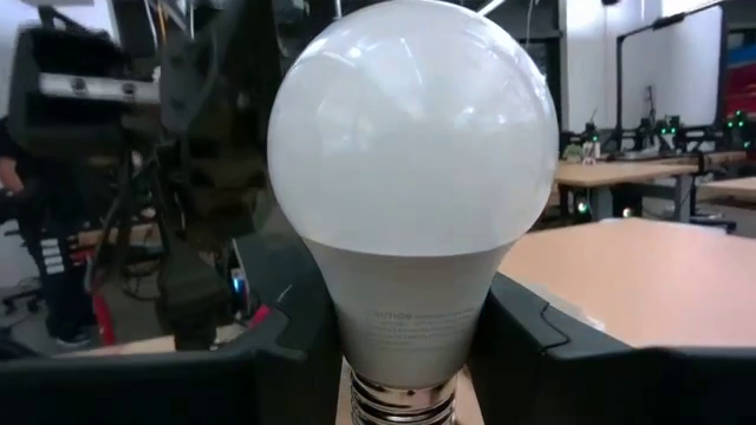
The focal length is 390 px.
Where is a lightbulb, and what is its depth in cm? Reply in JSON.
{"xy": [411, 188], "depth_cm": 6.0}
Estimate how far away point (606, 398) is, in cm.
4.9
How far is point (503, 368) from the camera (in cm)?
7.6
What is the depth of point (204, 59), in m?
0.183
